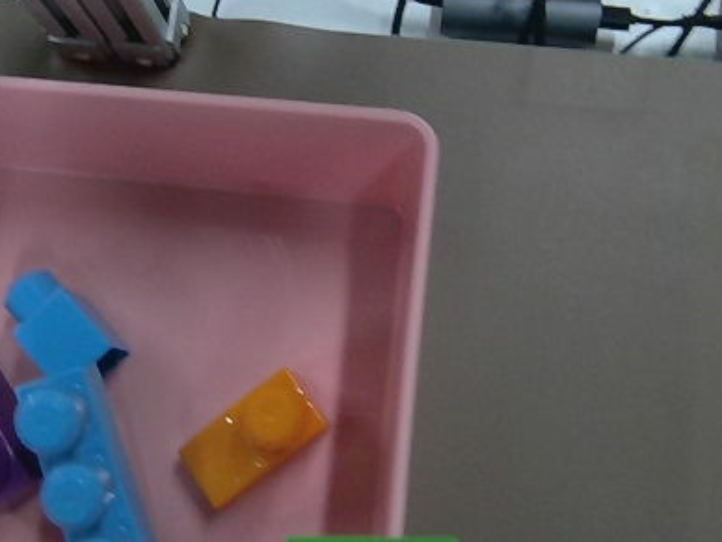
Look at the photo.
depth from camera for the spot at column 125, row 153
No need to be exact.
=> Roughly 16in
Would you say the spot at column 447, row 395 sits under 30in away from the camera?
=> Yes
Determine the distance from the spot at column 717, row 509 to the spot at column 118, row 177. No need to be exact.
=> Roughly 13in
What depth does the camera see the spot at column 717, row 509 at? No need to be exact.
=> Roughly 15in
Length of the straight line joining the spot at column 503, row 397 and the spot at column 138, row 205? No need to be exact.
=> Roughly 8in
Report the depth value at the spot at column 201, row 40. No need to be exact.
=> Roughly 17in
For this image, determine the depth of the spot at column 138, row 205. No need to be exact.
=> Roughly 17in
Camera distance of the spot at column 503, row 397? No need to be exact.
=> Roughly 16in
